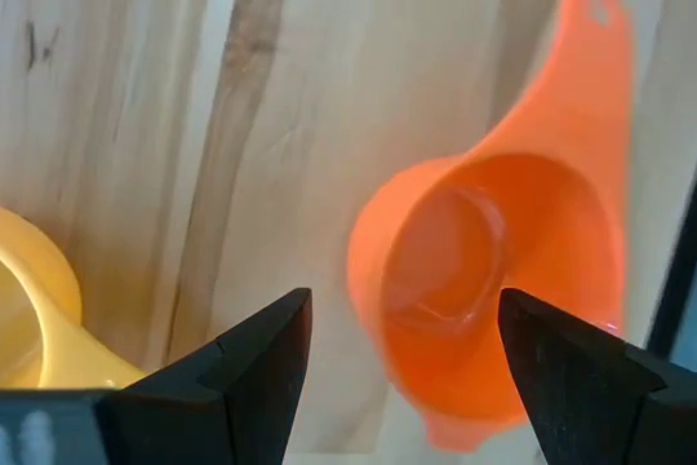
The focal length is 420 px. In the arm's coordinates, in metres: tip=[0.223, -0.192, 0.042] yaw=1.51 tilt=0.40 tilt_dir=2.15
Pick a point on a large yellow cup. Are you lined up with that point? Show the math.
Large yellow cup: pixel (27, 348)
Where the gripper would land: (357, 272)
Gap right in the image ≈ -0.106 m
Gap up in the image ≈ -0.018 m
Image right, in the arm's axes = (cos(yaw), sin(yaw)) = (cos(1.51), sin(1.51)) = (0.061, 0.998)
Image up, in the arm's axes = (-sin(yaw), cos(yaw)) = (-0.998, 0.061)
Move = gap right * image right + gap up * image up = -0.106 * (0.061, 0.998) + (-0.018) * (-0.998, 0.061) = (0.011, -0.107) m
New position = tip + move = (0.223, -0.192) + (0.011, -0.107) = (0.234, -0.299) m
Distance to move = sqrt(0.011^2 + (-0.107)^2) = 0.108 m
Lined up (within 0.02 m)? 0.108 >= 0.02, so no
